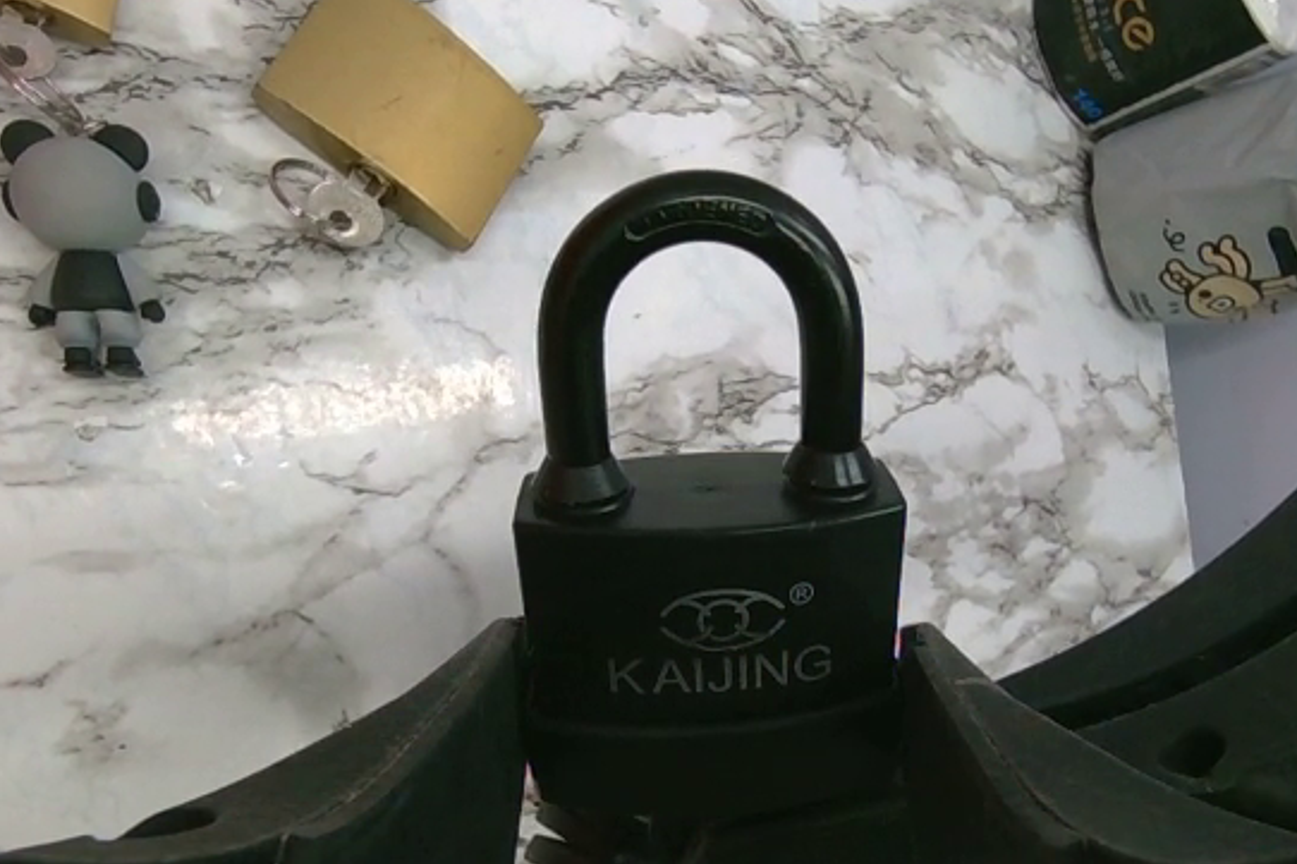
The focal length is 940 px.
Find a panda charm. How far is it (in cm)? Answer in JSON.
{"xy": [75, 190], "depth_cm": 21.0}
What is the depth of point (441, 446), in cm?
28.3
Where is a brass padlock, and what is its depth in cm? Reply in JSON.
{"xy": [374, 82], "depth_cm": 25.8}
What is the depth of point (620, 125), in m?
0.326
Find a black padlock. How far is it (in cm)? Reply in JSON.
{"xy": [709, 592], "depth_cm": 12.8}
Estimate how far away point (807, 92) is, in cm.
38.2
